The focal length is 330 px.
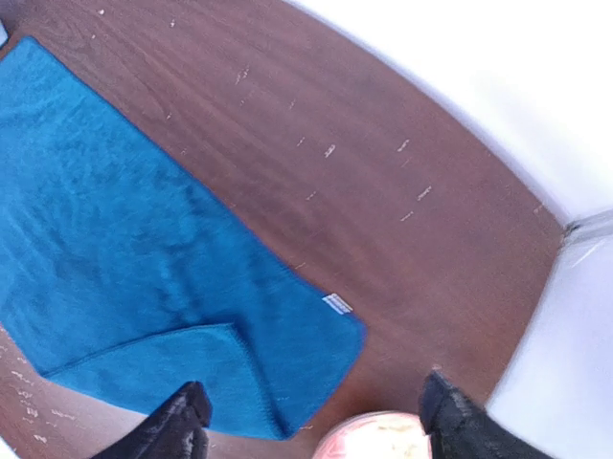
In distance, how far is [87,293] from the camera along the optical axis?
271 millimetres

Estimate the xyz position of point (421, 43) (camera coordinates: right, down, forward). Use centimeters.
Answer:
(14.1, -23.5, 35.2)

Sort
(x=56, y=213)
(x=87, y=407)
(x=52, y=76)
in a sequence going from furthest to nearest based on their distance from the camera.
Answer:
(x=52, y=76), (x=56, y=213), (x=87, y=407)

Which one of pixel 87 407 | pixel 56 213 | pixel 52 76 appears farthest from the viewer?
pixel 52 76

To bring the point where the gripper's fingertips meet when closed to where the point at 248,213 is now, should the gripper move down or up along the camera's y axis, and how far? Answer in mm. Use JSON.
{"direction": "up", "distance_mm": 68}

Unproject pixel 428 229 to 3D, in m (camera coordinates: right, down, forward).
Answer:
(0.125, 0.003, 0.332)

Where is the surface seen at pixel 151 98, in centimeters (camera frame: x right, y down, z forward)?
(-18.3, -14.9, 32.3)

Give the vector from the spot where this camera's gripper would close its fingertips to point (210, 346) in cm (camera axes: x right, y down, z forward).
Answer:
(-9.5, 5.6, 18.7)

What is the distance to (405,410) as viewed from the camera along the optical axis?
0.290 meters

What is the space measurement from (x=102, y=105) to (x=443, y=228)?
419 mm

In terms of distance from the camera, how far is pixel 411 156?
34.7cm

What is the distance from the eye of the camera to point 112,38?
334 mm

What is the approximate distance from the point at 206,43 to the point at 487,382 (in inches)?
20.79

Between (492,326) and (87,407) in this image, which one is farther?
(492,326)

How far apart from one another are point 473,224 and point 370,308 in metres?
0.157

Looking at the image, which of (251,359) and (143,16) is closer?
(251,359)

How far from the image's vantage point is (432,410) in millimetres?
83

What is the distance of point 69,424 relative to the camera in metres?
0.238

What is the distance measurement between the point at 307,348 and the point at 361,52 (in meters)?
0.354

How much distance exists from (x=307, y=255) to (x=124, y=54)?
13.60 inches

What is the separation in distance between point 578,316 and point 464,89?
335 millimetres

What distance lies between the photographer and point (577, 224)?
37.4cm

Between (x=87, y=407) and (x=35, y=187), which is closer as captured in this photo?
(x=87, y=407)

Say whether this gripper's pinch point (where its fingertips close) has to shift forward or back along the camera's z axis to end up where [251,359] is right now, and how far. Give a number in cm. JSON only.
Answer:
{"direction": "forward", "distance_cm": 19.1}

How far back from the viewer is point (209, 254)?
29.7 centimetres

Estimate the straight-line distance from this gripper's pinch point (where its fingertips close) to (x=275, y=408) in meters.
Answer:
0.221

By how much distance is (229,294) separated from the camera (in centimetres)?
29.2
